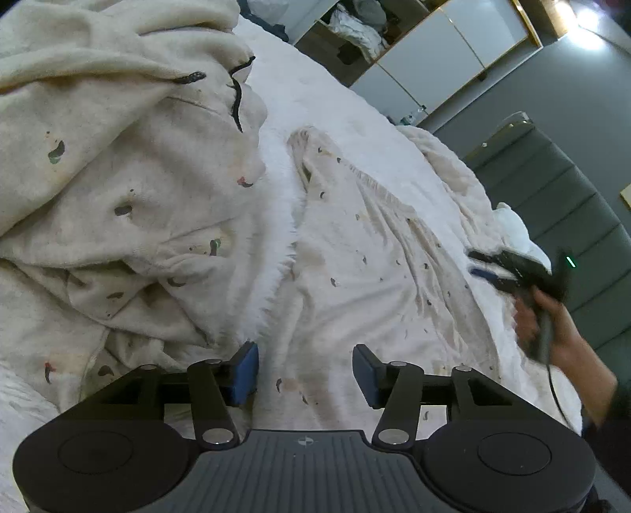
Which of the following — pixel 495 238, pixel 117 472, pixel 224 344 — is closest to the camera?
pixel 117 472

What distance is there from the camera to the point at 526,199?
1005 millimetres

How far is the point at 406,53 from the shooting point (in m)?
1.212

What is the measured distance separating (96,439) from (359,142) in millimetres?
568

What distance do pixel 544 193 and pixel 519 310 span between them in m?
1.067

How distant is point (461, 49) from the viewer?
1.145 meters

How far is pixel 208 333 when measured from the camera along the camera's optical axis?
13.4cm

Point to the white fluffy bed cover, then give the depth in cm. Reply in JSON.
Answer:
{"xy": [312, 102], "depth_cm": 45.8}

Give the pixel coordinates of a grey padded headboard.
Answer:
(572, 189)

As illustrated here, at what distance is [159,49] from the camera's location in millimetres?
89

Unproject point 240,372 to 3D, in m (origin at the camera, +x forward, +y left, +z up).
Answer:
(0.105, 0.025, -0.037)

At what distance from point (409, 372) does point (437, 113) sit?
1945 mm

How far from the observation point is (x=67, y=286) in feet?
0.287

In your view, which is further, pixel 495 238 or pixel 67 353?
pixel 495 238

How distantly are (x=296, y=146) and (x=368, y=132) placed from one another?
0.397m

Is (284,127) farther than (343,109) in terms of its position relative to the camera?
No

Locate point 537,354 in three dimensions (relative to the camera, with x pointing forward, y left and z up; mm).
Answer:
(284, -304, -104)

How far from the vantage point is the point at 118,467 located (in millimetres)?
40

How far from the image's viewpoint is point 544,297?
0.286 metres
